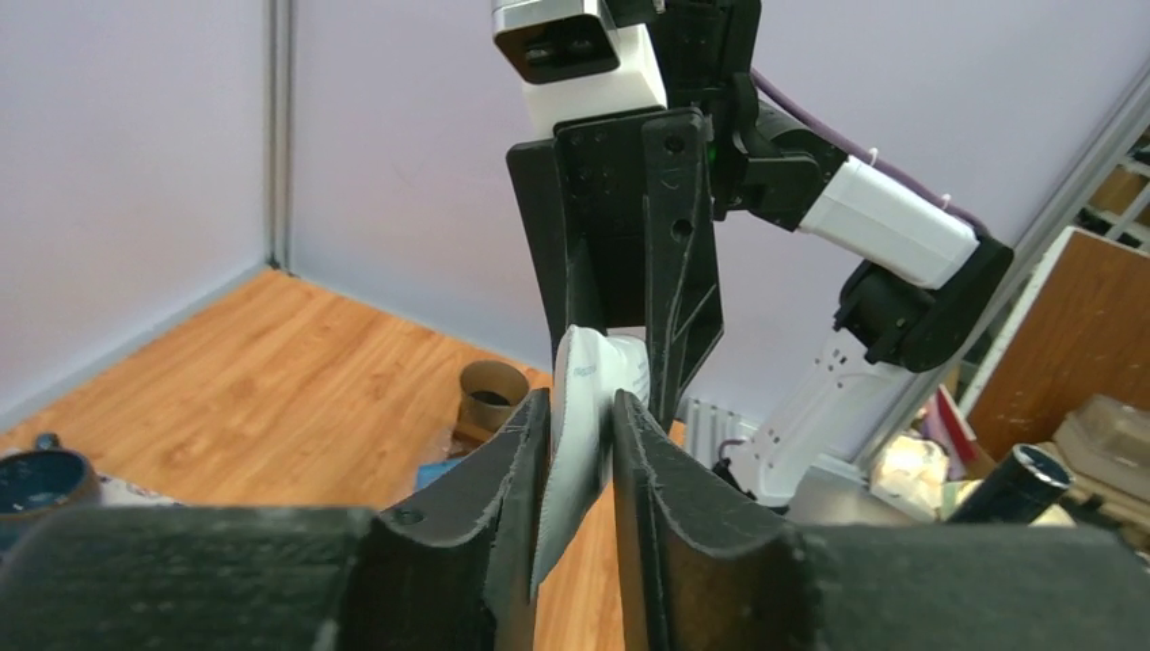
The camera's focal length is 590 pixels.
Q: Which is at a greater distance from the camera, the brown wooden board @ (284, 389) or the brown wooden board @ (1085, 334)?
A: The brown wooden board @ (1085, 334)
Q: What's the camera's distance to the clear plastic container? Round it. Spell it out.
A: One hundred ninety-five centimetres
